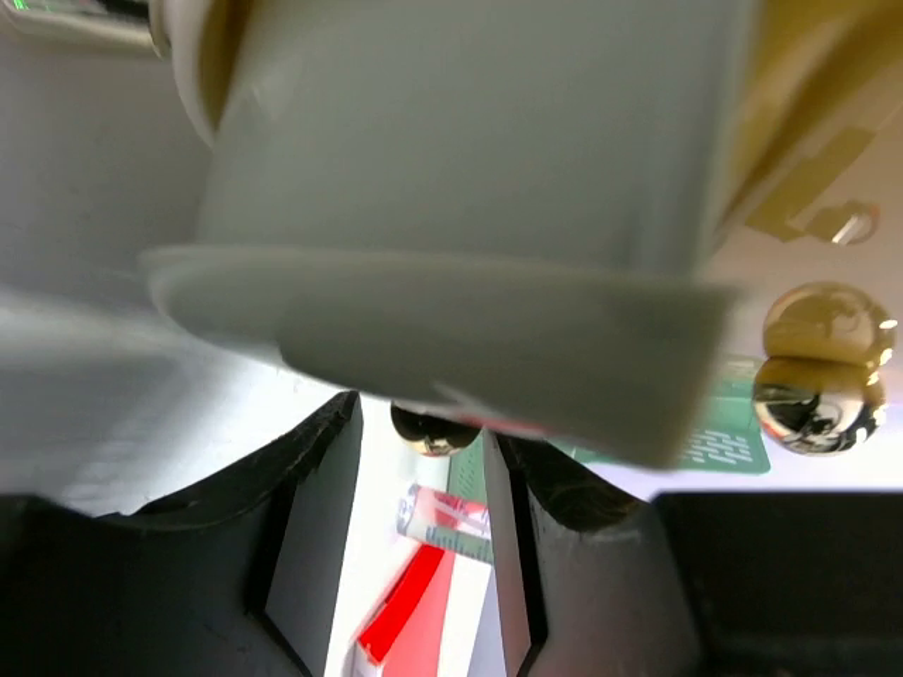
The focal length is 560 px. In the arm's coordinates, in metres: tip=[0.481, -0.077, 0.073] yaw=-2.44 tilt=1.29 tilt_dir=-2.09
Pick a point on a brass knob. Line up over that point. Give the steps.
Brass knob: at (820, 408)
Where the gripper would land: (258, 375)
Error right in the picture ≈ -0.008 m (measured parallel to the ground, though from here the point appears right of the landing spot)
Error up in the picture ≈ 0.025 m (measured parallel to the ground, though from here the point appears below the landing spot)
Picture right, in the arm's axes = (cos(yaw), sin(yaw)) = (cos(-2.44), sin(-2.44)) = (-0.764, -0.645)
Picture up, in the arm's axes = (-sin(yaw), cos(yaw)) = (0.645, -0.764)
Move = error right × picture right + error up × picture up = -0.008 × (-0.764, -0.645) + 0.025 × (0.645, -0.764) = (0.022, -0.014) m
New position = tip + move = (0.481, -0.077) + (0.022, -0.014) = (0.503, -0.091) m
Length of the move = √(0.022² + (-0.014)²) = 0.026 m
Lined up before moving (within 0.02 m)? 0.026 ≥ 0.02, so no
